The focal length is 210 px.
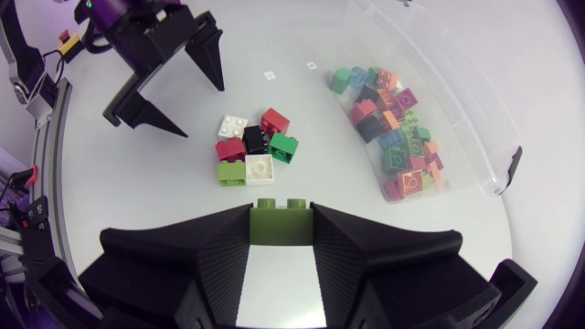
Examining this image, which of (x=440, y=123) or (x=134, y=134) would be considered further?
(x=134, y=134)

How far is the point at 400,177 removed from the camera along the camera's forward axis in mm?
230

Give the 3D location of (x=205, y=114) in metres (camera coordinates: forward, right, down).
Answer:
(0.281, -0.114, -0.057)

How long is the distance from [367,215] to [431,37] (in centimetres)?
30.5

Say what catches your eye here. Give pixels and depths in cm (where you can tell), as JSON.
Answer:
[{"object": "olive brick", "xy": [280, 228], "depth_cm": 9.6}, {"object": "container", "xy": [466, 137]}]

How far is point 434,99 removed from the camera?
0.143 meters

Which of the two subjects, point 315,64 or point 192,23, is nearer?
point 192,23

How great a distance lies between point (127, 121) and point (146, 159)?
0.318ft

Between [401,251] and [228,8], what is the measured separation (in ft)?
1.850

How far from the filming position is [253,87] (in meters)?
0.313

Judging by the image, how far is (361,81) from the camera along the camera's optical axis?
0.252 meters

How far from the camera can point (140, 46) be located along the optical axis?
125 mm

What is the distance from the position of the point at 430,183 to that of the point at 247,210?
0.196 meters

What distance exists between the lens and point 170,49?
13.2 cm

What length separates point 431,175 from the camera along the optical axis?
0.178 m

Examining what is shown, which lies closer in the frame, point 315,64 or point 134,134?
point 134,134

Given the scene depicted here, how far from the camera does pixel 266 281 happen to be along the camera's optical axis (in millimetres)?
206

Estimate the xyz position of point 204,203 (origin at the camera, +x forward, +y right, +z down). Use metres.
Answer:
(0.233, -0.096, 0.059)
